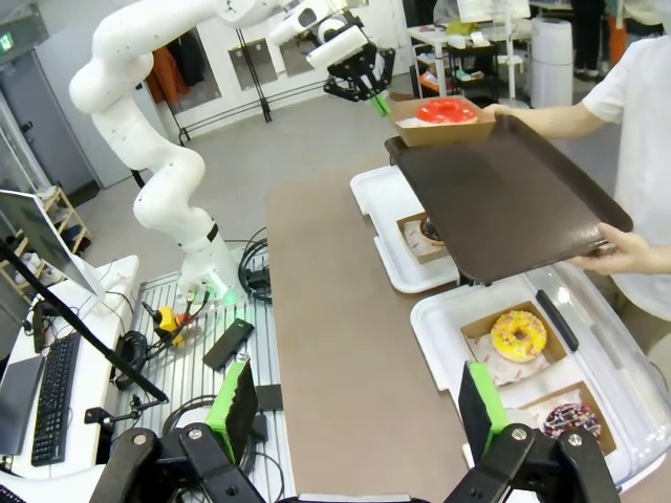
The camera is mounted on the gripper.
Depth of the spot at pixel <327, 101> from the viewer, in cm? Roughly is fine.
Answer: ~406 centimetres.
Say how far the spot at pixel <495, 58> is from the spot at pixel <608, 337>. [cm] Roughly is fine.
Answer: ~300 centimetres.
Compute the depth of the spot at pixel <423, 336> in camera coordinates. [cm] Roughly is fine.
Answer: ~63 centimetres.
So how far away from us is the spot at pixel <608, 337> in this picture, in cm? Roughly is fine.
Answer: ~52 centimetres.
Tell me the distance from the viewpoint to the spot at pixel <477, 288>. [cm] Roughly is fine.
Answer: ~67 centimetres.
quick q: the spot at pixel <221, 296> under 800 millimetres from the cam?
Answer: No.
